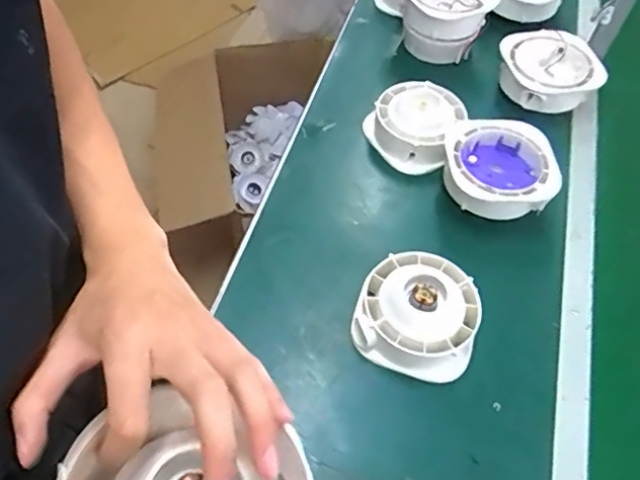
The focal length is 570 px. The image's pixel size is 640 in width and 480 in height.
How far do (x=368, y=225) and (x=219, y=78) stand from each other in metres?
1.043

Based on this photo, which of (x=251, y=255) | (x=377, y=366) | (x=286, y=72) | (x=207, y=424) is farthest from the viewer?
(x=286, y=72)

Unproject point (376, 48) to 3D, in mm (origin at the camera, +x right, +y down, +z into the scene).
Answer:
(100, -348, 1018)

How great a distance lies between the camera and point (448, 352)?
63.2cm

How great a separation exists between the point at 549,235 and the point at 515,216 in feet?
0.221

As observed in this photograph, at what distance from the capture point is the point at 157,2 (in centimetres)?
245.0

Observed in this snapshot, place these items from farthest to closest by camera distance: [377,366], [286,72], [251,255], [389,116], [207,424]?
[286,72] → [389,116] → [251,255] → [377,366] → [207,424]

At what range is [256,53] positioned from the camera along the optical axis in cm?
159.4

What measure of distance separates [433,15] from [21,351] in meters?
0.831

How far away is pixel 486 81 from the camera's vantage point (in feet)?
3.170

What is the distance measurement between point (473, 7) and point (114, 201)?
0.753m

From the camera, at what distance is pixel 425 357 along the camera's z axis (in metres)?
0.641

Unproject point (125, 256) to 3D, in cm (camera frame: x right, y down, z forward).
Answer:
(-11.7, 1.0, 33.6)

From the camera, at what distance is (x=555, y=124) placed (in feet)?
2.915

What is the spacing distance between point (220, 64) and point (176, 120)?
0.870 ft

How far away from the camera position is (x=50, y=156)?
0.283 m

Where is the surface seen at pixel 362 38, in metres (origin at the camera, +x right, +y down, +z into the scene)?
(0.077, -0.373, 1.041)

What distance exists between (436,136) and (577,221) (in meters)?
0.221

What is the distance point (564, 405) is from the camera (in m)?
0.651

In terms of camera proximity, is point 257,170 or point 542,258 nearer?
point 542,258

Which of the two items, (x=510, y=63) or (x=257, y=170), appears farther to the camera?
(x=257, y=170)

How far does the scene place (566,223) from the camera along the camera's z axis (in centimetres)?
80.0
